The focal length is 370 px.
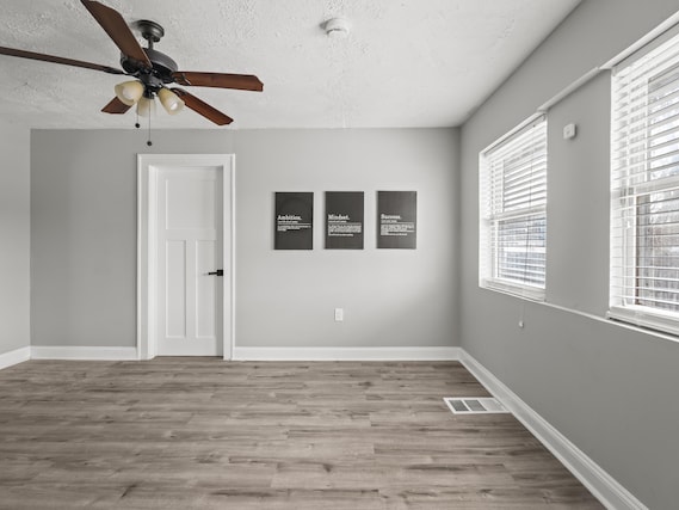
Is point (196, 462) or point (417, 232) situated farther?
point (417, 232)

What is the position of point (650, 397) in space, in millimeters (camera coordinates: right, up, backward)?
(1282, -585, -1497)

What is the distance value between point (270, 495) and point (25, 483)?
1.30 m

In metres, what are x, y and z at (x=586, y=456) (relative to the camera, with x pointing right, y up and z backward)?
(1.28, -1.05, -1.89)

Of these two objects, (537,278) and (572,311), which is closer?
(572,311)

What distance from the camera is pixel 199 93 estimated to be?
306cm

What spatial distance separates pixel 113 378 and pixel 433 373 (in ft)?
9.85

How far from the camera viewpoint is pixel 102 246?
3.96m

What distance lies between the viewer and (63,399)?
2.95m

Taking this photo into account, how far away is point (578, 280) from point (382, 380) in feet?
6.26

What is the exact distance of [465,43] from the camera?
2291mm

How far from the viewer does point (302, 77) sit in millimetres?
2753

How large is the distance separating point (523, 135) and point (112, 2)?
104 inches

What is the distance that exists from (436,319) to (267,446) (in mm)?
2292

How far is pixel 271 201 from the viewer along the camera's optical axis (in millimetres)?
3926

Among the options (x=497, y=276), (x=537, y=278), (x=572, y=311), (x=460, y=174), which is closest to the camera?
(x=572, y=311)

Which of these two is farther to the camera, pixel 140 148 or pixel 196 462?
pixel 140 148

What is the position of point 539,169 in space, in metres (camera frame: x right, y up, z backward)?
(1.36, 0.58, -2.47)

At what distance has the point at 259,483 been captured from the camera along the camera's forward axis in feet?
6.27

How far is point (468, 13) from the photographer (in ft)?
6.58

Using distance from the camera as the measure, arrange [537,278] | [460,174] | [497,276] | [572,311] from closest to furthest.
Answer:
[572,311]
[537,278]
[497,276]
[460,174]

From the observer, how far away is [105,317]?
3.96 m

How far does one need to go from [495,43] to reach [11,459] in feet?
12.5
